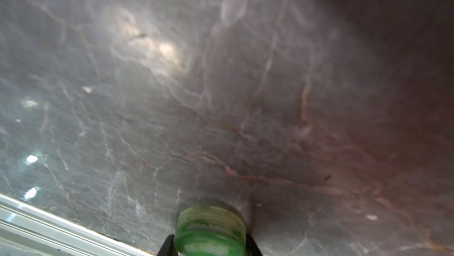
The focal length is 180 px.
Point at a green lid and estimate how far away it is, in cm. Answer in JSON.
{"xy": [210, 232], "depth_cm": 7.8}
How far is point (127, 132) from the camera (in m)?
0.062
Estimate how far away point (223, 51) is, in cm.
4.3
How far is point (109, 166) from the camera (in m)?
0.074
